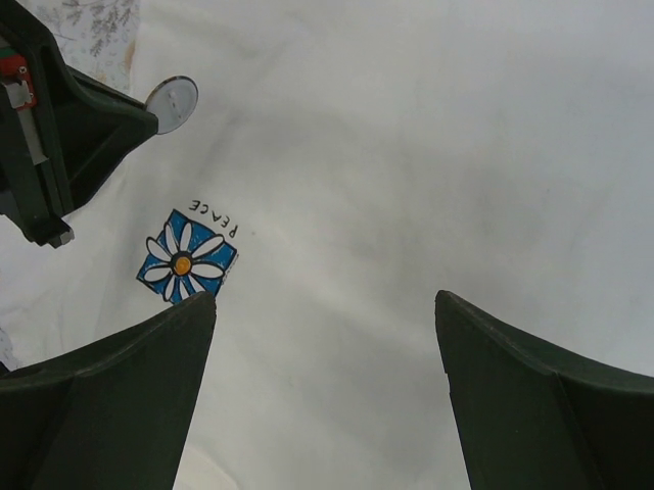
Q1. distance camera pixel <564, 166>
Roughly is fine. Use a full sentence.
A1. Seen from the camera, pixel <564, 166> lies at a depth of 0.22 m.

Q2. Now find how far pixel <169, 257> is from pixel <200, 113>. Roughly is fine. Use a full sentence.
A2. Measured in 3D, the distance from pixel <200, 113> to pixel <169, 257> is 0.12 m.

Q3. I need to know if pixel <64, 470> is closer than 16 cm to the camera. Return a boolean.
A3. True

